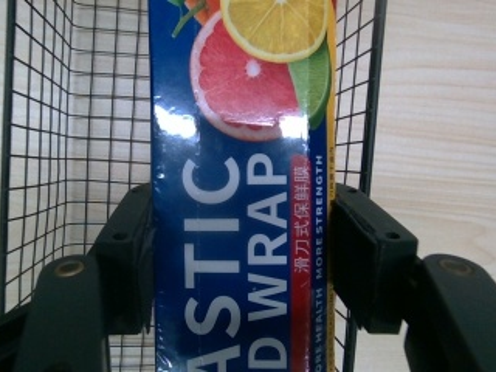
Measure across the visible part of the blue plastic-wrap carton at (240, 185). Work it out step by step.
Physical size ≈ 4.0 cm
Edges: (152, 186), (333, 185)
Apparent size = sqrt((333 - 152)^2 + (186 - 185)^2) = 181 px
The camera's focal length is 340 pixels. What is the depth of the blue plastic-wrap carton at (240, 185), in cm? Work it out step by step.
Depth = focal length * physical size / apparent size = 340 * 4.0 / 181 = 7.5 cm
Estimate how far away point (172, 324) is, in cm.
7.3
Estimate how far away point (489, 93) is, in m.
0.233
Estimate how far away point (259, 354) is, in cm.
7.1
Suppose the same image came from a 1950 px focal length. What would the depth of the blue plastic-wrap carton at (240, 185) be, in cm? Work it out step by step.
Depth = focal length * physical size / apparent size = 1950 * 4.0 / 181 = 43.1 cm
